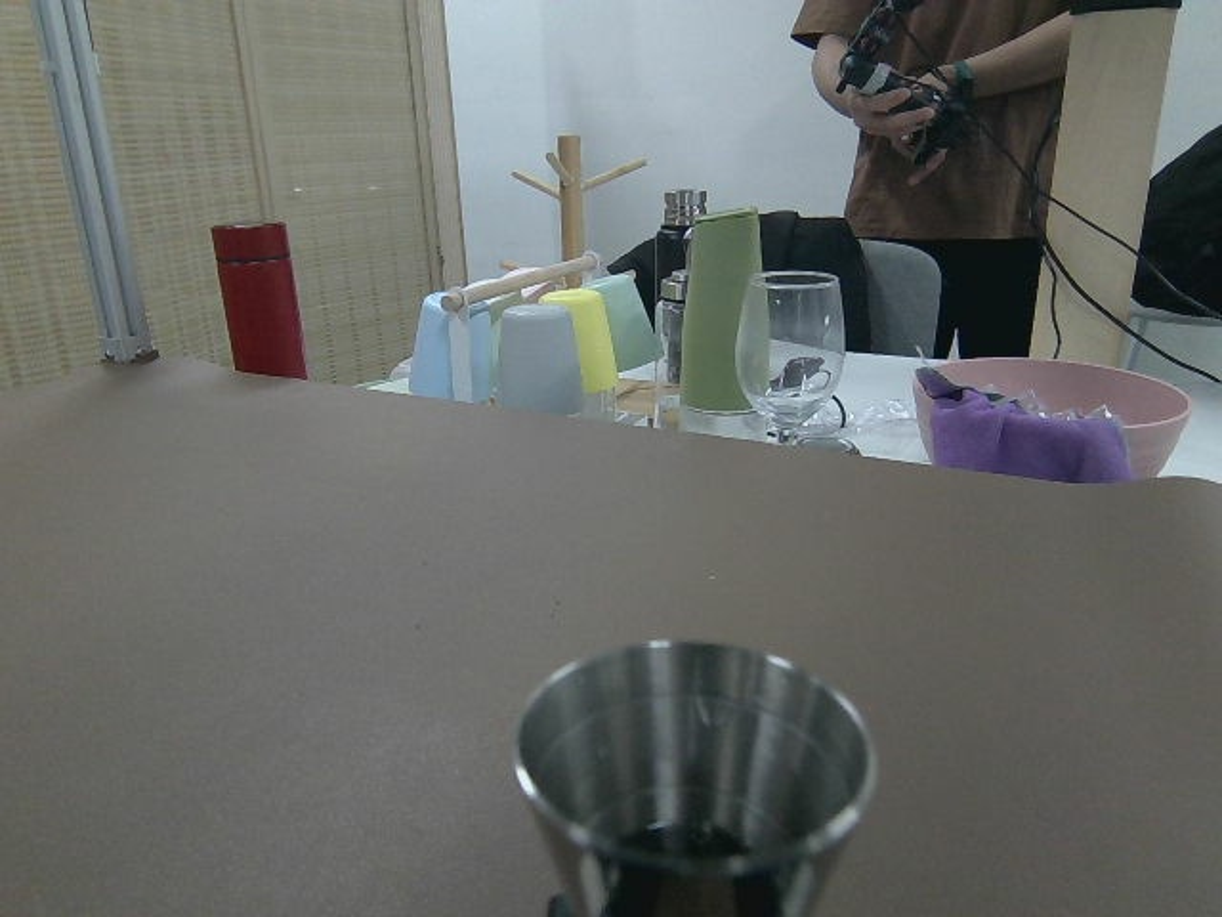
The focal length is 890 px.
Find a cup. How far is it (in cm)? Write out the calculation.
Pixel: (697, 774)
Edges: (518, 779), (873, 779)
Size in the image = 873 - 518 = 355 px
Actual size ≈ 8.8 cm
Depth = focal length · actual size / size in the image = 890 · 8.8 / 355 = 22.1 cm
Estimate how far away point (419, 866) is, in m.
0.248
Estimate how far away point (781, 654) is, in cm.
34.1
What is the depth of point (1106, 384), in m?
0.738
